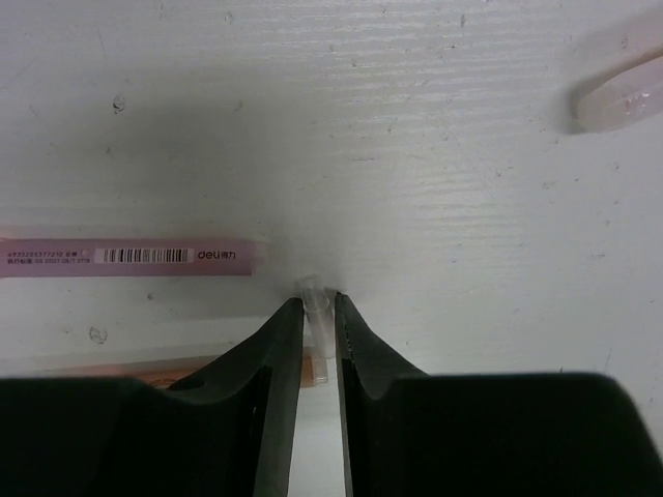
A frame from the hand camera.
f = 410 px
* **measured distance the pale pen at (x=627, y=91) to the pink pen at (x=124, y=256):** 15 centimeters.
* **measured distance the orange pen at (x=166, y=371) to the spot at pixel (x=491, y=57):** 15 centimeters.
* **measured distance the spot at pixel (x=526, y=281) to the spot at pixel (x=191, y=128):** 13 centimeters.
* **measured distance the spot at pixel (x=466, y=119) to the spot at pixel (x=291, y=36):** 6 centimeters.
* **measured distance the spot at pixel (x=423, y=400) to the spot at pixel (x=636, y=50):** 14 centimeters.
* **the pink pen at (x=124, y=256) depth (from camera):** 12 centimeters.
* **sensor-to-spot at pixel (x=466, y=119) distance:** 12 centimeters.
